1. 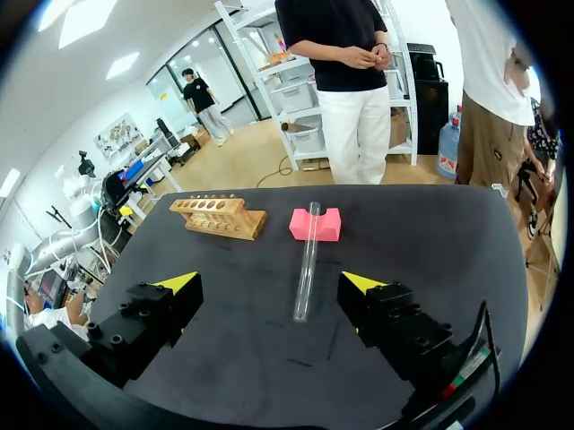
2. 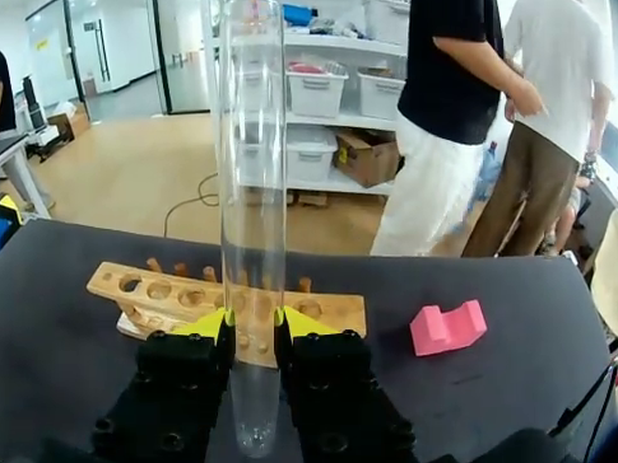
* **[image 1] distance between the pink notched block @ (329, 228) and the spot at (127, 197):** 0.61 m
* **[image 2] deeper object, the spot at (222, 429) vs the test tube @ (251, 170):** the spot at (222, 429)
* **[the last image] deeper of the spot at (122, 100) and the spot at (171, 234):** the spot at (122, 100)
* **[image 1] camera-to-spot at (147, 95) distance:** 3.35 m
